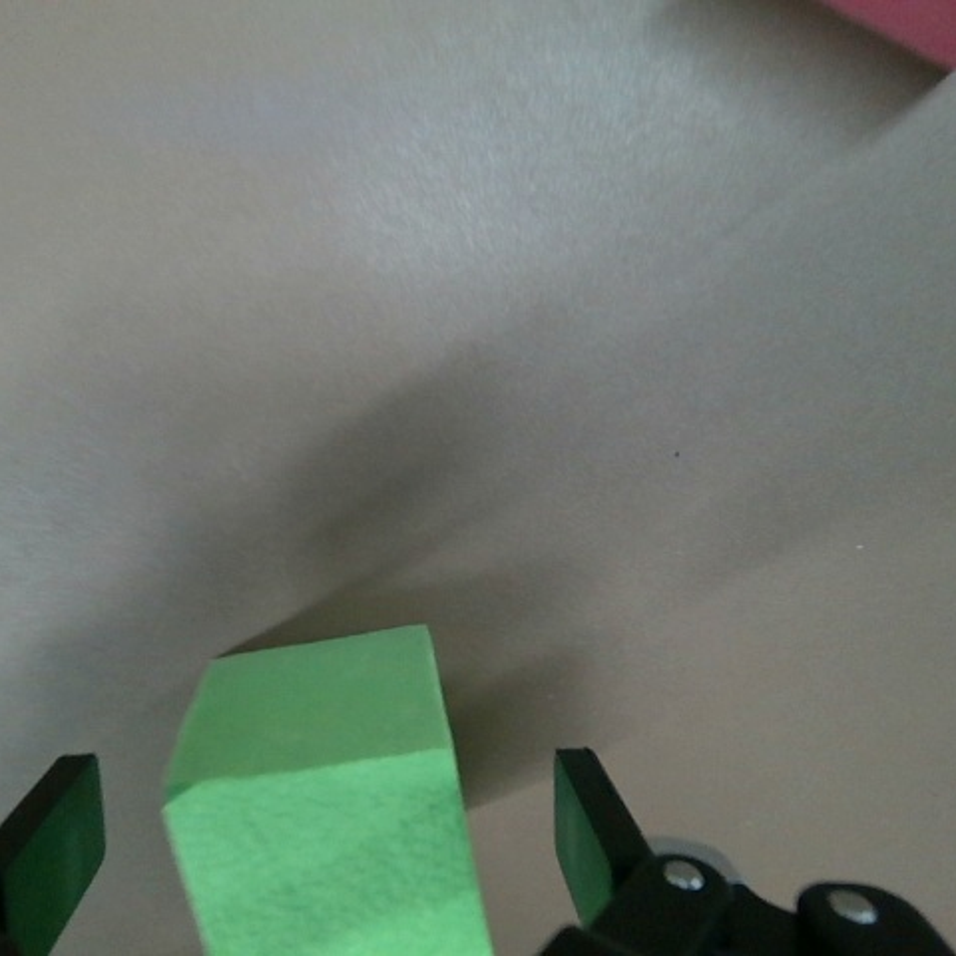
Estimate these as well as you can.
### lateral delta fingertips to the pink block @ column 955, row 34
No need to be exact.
13 cm right

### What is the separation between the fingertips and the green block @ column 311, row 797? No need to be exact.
2 cm

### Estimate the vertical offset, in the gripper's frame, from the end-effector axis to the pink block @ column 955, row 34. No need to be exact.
15 cm up

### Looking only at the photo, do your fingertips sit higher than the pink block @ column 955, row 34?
no

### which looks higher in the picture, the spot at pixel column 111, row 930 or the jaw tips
the jaw tips

